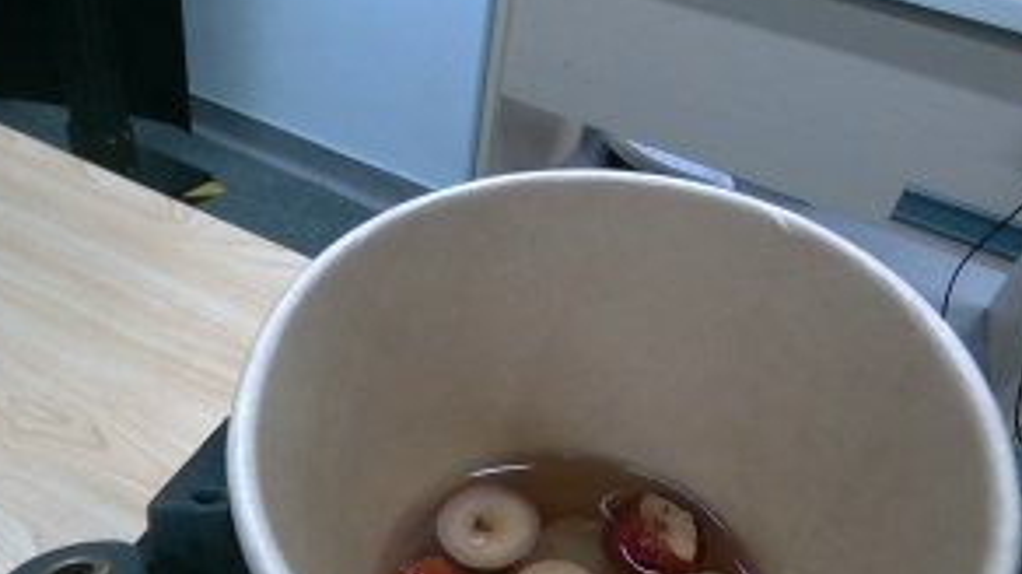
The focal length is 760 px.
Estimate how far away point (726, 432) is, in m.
0.119
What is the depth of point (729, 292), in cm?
10.5
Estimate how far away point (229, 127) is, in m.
1.875
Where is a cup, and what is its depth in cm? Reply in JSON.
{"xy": [617, 316], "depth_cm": 11.9}
